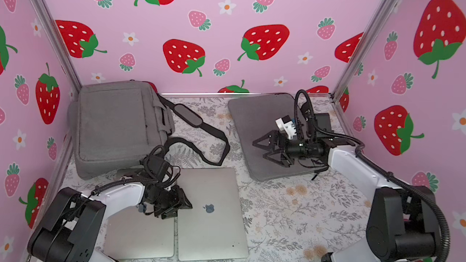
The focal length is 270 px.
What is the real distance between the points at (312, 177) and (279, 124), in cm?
28.0
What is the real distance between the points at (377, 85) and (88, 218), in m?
1.079
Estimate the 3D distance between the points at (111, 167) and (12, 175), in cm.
29.6
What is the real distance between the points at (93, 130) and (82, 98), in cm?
19.2
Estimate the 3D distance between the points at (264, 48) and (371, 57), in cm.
42.1
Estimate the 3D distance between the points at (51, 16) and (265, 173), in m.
0.960
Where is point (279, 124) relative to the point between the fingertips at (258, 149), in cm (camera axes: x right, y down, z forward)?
6.5, -8.0, -1.1
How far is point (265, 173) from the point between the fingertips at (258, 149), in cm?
14.5
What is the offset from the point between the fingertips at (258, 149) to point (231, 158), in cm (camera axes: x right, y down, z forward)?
-6.5, 5.2, 16.8
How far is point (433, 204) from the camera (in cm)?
45.7
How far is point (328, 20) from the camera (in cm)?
99.8
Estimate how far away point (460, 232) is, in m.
0.675
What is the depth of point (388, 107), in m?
0.936
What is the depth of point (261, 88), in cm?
126.6
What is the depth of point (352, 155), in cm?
60.2
